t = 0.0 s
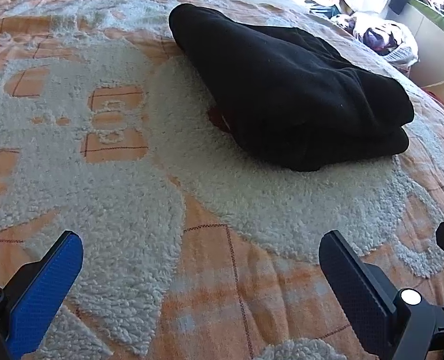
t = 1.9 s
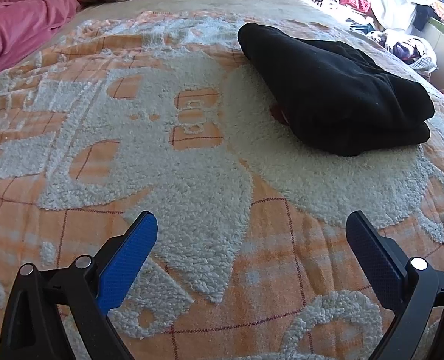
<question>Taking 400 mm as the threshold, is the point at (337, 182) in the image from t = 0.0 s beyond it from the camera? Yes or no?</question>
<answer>No</answer>
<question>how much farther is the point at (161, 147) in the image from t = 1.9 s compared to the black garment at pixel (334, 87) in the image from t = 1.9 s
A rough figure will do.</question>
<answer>It's 34 mm deeper.</answer>
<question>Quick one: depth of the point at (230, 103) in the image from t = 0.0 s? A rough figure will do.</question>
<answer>207 mm or so.</answer>
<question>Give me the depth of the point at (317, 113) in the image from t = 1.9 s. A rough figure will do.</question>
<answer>Its depth is about 167 mm.</answer>
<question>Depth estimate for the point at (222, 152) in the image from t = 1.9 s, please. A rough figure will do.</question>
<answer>Close to 193 mm.</answer>
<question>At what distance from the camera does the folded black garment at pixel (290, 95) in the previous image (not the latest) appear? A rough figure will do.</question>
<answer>181 mm, roughly.</answer>
